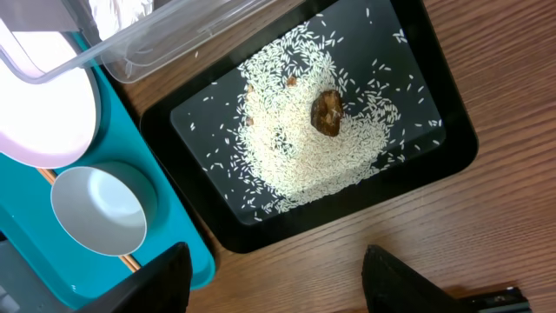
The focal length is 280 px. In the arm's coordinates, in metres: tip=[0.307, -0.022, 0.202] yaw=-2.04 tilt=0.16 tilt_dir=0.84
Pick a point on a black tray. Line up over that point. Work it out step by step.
Black tray: at (440, 157)
Going straight down, the gripper lands at: (308, 113)
Gap right in the picture ≈ 0.129 m
Gap up in the picture ≈ -0.035 m
Picture right, in the arm's axes = (cos(yaw), sin(yaw)) = (cos(-2.04), sin(-2.04)) = (-0.452, -0.892)
Picture up, in the arm's axes = (-sin(yaw), cos(yaw)) = (0.892, -0.452)
Move = gap right × picture right + gap up × picture up = 0.129 × (-0.452, -0.892) + (-0.035) × (0.892, -0.452) = (-0.090, -0.099) m
Target = tip + move = (0.307, -0.022) + (-0.090, -0.099) = (0.217, -0.121) m
Distance to move = √((-0.090)² + (-0.099)²) = 0.134 m
Lined up to begin with (within 0.02 m)? 0.134 ≥ 0.02, so no
